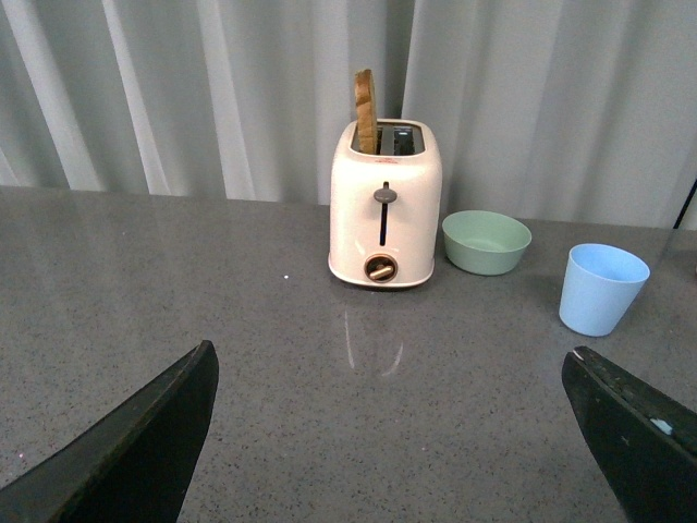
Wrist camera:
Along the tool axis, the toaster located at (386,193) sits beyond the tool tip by thirty-six centimetres.
